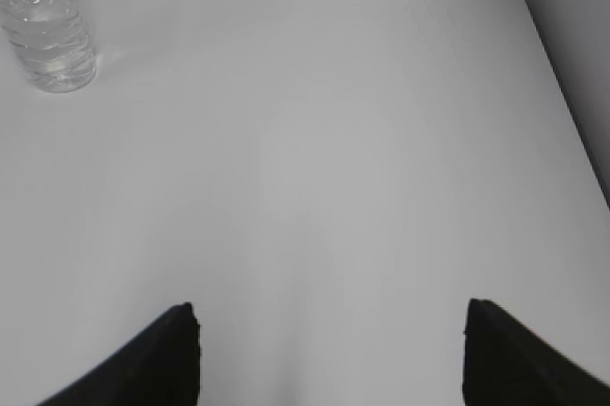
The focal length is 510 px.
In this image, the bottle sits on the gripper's left.
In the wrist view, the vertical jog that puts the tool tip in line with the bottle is 4.6 centimetres up.
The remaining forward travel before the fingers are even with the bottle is 37.7 centimetres.
